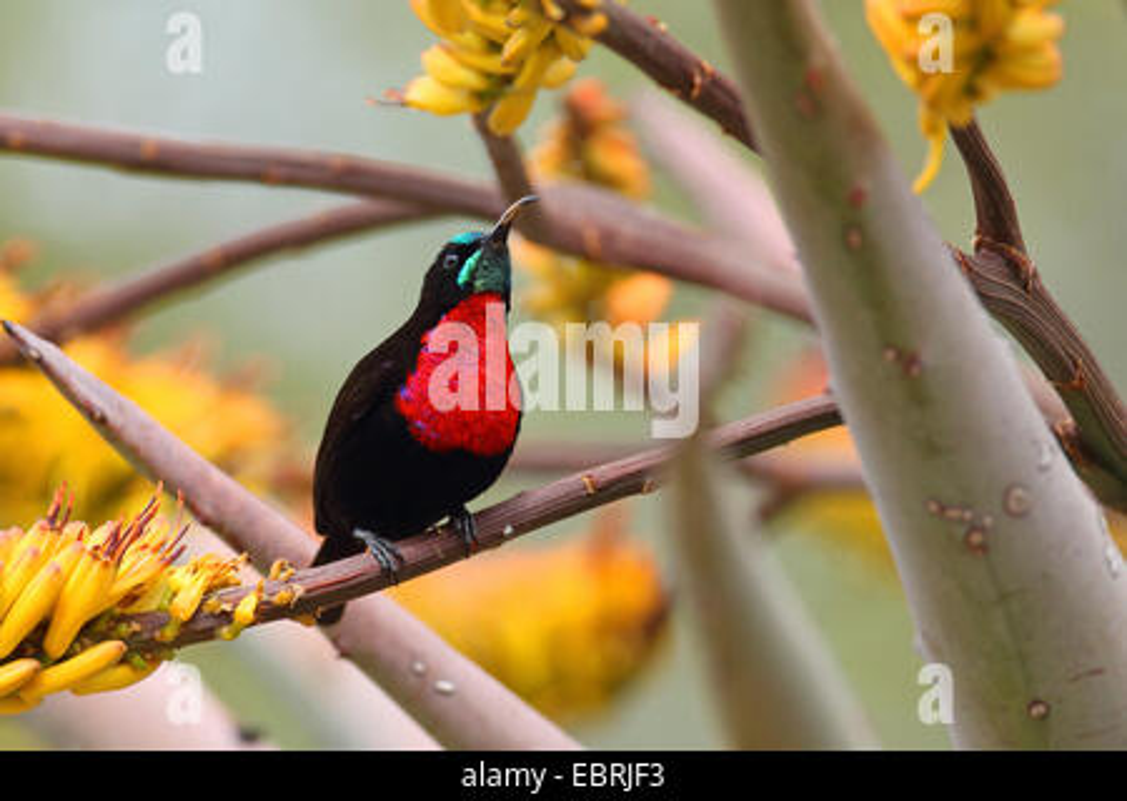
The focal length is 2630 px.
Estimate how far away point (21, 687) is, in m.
0.639
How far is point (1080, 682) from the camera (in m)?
0.601
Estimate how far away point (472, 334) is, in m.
0.709
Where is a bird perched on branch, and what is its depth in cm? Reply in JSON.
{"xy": [424, 411], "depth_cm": 73.5}
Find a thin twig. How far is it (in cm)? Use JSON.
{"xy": [499, 521], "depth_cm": 66.4}
